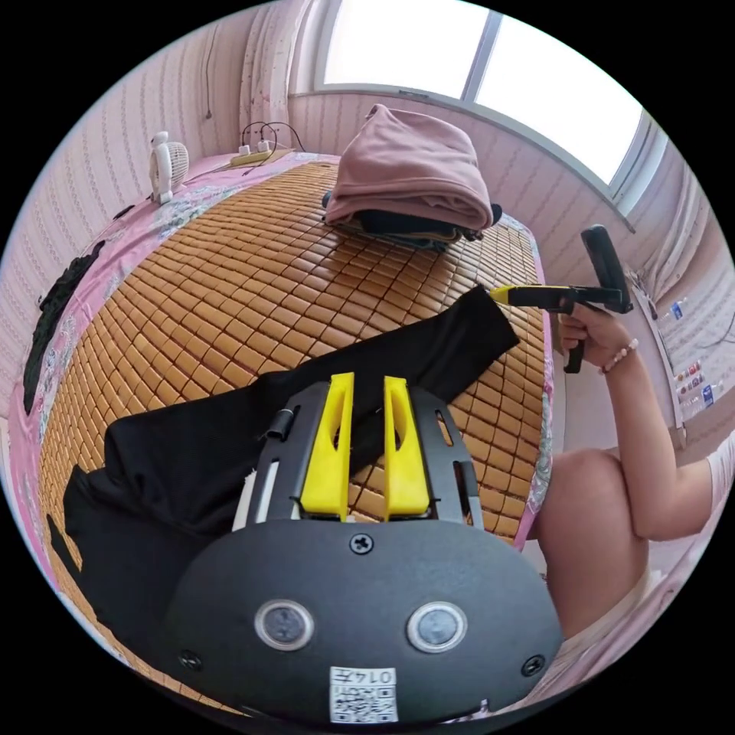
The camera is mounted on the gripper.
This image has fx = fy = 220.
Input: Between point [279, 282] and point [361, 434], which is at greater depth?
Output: point [279, 282]
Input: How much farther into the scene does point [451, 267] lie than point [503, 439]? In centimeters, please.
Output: 11.7 cm
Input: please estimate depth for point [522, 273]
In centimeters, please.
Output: 41.6 cm
